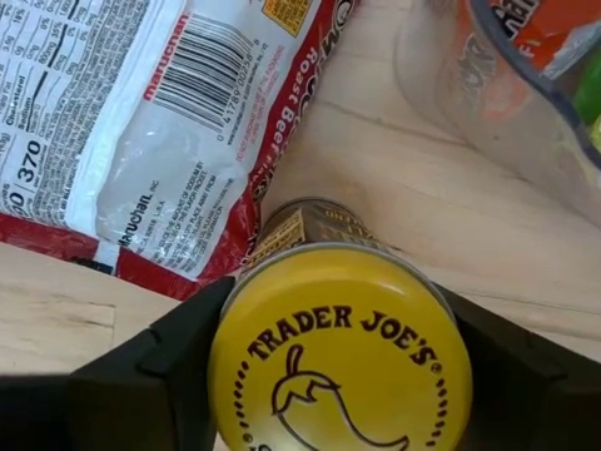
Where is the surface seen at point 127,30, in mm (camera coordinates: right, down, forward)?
(-50, -56, 116)

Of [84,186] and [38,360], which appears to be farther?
[38,360]

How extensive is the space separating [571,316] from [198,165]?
17.3 cm

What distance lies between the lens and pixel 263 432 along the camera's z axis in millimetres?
72

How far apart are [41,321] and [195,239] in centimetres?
11.4

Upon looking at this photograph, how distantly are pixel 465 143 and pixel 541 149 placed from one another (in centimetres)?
2.8

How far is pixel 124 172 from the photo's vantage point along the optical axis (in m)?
0.114

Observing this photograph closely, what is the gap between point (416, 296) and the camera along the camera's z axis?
0.224ft

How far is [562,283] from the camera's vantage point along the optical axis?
7.08 inches

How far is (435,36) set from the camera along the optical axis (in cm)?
16.0

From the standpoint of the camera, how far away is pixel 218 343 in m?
0.072

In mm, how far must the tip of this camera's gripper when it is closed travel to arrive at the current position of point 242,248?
43

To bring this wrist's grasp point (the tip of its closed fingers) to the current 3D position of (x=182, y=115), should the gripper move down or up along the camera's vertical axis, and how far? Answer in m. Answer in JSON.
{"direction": "up", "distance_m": 0.051}

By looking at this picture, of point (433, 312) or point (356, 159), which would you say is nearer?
point (433, 312)

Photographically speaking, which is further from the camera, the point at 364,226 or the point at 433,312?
the point at 364,226

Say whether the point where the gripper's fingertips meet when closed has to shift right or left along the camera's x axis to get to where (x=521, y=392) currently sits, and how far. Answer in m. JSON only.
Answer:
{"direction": "right", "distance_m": 0.027}

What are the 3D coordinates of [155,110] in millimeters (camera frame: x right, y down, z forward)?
(-41, -33, 115)

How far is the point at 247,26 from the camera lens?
0.401 ft

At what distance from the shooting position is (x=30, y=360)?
194 millimetres

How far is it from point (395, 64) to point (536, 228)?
0.302ft

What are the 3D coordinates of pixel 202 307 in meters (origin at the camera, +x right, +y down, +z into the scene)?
(-0.020, 0.017, 0.083)

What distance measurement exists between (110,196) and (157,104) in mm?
29

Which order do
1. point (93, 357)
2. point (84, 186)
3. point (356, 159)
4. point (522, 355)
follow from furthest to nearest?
point (93, 357) → point (356, 159) → point (84, 186) → point (522, 355)

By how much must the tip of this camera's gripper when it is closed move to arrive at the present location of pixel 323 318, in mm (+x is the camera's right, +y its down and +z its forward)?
(-3, -4, -41)

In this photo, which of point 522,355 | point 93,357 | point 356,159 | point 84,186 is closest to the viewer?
point 522,355

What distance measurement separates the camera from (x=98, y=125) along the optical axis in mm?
114

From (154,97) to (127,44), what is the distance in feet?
0.058
